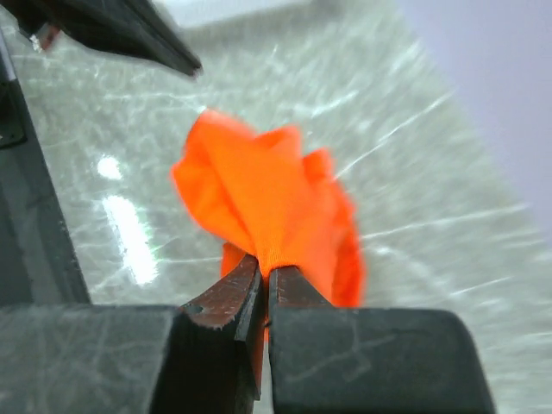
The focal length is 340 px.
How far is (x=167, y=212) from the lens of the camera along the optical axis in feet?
1.73

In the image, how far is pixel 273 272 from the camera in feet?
0.34

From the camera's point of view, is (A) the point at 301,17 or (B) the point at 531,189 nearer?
(B) the point at 531,189

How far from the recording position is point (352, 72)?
0.63 metres

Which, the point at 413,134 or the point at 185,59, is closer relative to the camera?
the point at 185,59

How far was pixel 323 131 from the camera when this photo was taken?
0.59 m

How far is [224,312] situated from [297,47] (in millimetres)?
643

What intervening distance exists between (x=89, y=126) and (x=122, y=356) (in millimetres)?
620

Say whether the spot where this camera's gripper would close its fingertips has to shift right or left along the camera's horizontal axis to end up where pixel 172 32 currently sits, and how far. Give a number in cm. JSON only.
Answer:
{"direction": "left", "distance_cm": 6.2}

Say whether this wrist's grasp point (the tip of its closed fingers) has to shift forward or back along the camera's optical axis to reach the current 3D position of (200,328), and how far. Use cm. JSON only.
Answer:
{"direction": "back", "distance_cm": 10.6}

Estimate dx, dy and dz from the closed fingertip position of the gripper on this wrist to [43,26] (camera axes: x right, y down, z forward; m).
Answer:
(-0.144, -0.130, 0.060)

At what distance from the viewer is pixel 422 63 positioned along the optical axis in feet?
2.12

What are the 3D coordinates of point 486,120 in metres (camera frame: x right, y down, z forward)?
(0.363, -0.151, 0.598)

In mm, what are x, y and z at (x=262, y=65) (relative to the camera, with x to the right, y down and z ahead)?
(-36, -254, 613)

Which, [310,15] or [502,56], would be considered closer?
[502,56]

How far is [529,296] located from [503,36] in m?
0.41

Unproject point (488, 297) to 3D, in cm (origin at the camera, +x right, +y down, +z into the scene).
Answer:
(33.1, 14.8, 54.0)

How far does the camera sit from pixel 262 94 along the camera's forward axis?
597 millimetres

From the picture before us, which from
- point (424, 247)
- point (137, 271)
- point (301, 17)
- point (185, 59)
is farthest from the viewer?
point (301, 17)

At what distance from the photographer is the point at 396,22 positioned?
668 millimetres

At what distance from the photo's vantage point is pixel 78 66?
0.58 m

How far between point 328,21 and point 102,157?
1.587 feet

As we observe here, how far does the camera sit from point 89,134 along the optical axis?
1.802 ft

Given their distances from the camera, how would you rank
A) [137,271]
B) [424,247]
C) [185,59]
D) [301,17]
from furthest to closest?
[301,17], [424,247], [137,271], [185,59]

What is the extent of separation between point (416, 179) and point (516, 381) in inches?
13.51

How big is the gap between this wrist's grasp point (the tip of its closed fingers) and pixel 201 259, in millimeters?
388

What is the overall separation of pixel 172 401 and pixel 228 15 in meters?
0.70
